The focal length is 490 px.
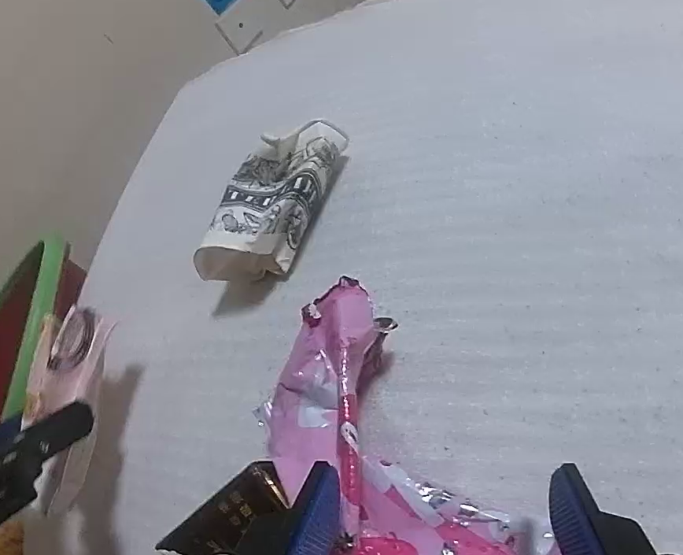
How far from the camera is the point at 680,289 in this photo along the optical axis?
0.145 meters

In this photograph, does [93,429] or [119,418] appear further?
[119,418]

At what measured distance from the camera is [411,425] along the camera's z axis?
174mm

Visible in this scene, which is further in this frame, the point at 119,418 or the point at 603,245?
the point at 119,418

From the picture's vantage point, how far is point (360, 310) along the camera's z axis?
6.67 inches

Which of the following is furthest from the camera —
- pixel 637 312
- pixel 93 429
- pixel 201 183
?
pixel 201 183

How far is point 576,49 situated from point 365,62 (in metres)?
0.143

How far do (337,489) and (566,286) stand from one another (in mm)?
114

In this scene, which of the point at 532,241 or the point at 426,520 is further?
the point at 532,241

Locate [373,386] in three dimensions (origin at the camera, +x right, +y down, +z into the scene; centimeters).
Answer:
(1.2, 4.4, 19.0)

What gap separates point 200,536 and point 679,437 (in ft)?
0.614

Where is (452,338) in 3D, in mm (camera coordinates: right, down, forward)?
(43, 23, 183)

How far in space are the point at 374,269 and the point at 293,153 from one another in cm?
7.6

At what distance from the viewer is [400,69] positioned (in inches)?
11.54

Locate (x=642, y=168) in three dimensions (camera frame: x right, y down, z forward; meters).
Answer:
(0.126, -0.053, 0.177)

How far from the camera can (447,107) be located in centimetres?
25.2

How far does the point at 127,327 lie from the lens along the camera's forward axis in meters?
0.311

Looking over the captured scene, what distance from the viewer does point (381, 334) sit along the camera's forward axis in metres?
0.185

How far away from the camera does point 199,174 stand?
354 millimetres

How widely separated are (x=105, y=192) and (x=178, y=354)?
21.22 inches

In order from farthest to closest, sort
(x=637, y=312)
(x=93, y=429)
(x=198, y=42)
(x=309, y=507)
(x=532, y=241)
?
(x=198, y=42)
(x=93, y=429)
(x=532, y=241)
(x=637, y=312)
(x=309, y=507)

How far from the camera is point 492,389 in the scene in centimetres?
16.5

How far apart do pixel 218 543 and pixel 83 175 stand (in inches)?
25.74
